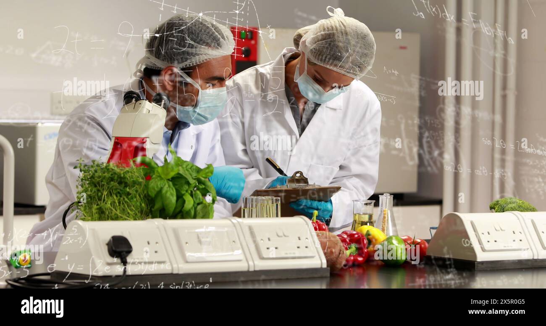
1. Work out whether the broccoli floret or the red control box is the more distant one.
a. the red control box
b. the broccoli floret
a
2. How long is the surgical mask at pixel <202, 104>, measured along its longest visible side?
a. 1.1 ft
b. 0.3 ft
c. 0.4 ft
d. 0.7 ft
d
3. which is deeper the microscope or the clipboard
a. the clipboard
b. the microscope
a
